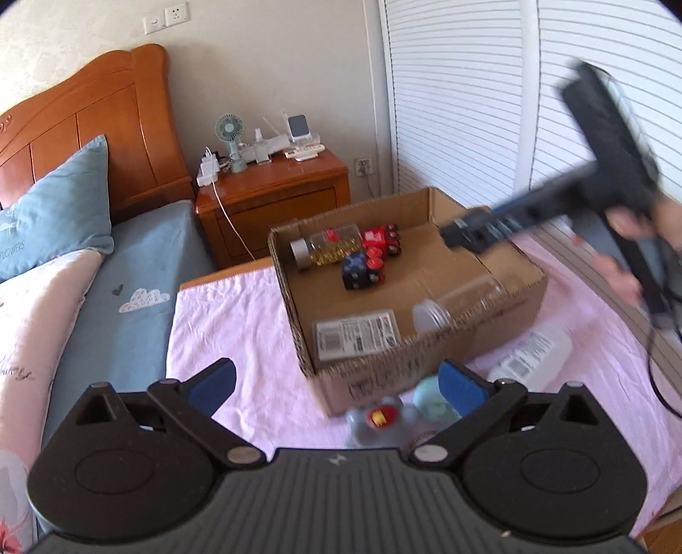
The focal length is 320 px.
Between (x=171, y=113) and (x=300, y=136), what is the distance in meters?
0.449

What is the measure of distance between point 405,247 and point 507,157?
48.5cm

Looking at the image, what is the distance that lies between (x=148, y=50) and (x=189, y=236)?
702 mm

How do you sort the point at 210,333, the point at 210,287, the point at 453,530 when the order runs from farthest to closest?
1. the point at 210,287
2. the point at 210,333
3. the point at 453,530

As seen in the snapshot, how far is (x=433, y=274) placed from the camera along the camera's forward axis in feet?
1.257

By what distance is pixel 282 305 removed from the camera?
0.397m

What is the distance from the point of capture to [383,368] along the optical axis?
244mm

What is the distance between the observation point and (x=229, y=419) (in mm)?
283

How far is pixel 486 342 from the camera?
0.919 feet

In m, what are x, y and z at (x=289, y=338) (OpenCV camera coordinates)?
(-0.054, 0.059, 0.355)

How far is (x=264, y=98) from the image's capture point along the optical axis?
1033 mm

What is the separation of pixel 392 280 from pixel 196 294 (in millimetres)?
280

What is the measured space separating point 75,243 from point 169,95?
0.561 meters

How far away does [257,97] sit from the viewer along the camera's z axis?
1.024 m

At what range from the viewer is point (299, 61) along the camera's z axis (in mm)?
986

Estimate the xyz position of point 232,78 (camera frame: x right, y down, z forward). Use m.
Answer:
(-0.384, -0.770, 0.946)

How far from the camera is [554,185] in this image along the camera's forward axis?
14.1 cm

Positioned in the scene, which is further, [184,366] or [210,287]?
[210,287]

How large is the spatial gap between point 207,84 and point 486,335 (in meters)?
1.196

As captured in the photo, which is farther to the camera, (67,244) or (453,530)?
(67,244)

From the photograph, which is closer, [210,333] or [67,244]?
[210,333]

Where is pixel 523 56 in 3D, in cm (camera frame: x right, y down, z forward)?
(38.5, -47.4, 43.8)

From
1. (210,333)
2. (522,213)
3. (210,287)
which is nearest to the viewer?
(522,213)
